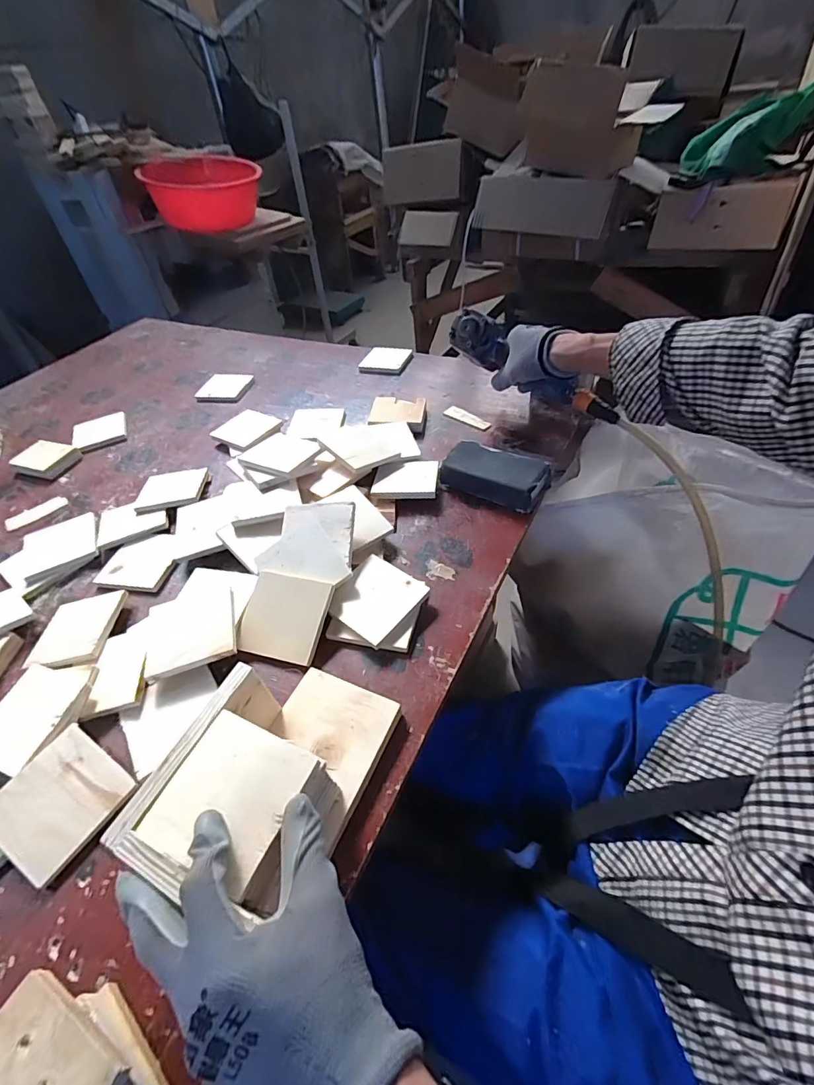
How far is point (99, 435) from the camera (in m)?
0.85
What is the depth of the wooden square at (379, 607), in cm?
51.9
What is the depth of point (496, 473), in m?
0.63
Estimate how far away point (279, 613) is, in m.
0.50
